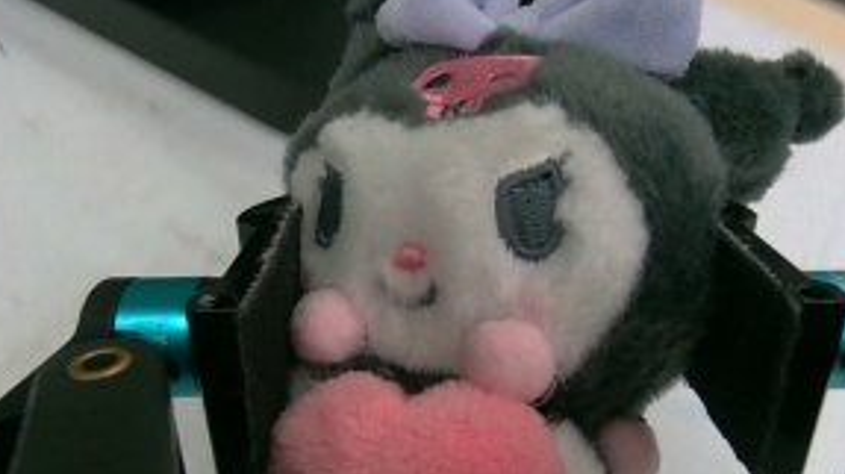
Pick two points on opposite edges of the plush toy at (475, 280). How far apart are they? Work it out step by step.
Actual size: about 6.4 cm
Endpoints: (302, 210), (683, 366)
Apparent size = sqrt((683 - 302)^2 + (366 - 210)^2) = 412 px
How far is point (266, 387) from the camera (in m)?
0.09
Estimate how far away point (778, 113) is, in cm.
10.6
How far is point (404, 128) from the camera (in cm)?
9.4
